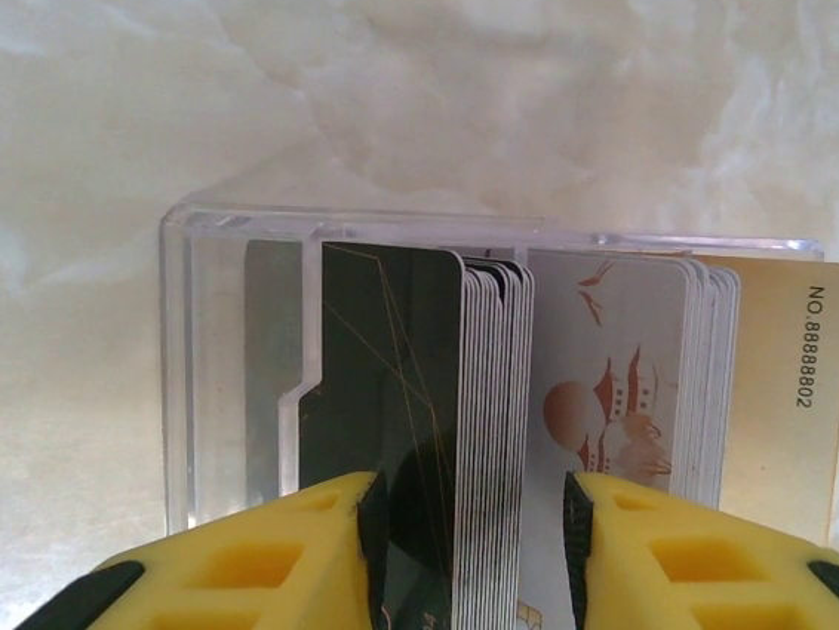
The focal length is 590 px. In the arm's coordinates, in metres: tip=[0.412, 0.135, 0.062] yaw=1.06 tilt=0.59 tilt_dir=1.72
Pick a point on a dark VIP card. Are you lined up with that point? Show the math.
Dark VIP card: pixel (380, 411)
Where the gripper would land: (478, 500)
Offset right in the image ≈ -0.014 m
Offset up in the image ≈ 0.015 m
Image right, in the arm's axes = (cos(yaw), sin(yaw)) = (cos(1.06), sin(1.06)) = (0.489, 0.872)
Image up, in the arm's axes = (-sin(yaw), cos(yaw)) = (-0.872, 0.489)
Move = offset right × image right + offset up × image up = -0.014 × (0.489, 0.872) + 0.015 × (-0.872, 0.489) = (-0.020, -0.005) m
Target = tip + move = (0.412, 0.135) + (-0.020, -0.005) = (0.392, 0.130) m
Distance to move = √((-0.020)² + (-0.005)²) = 0.021 m
Lined up (within 0.02 m)? 0.021 ≥ 0.02, so no
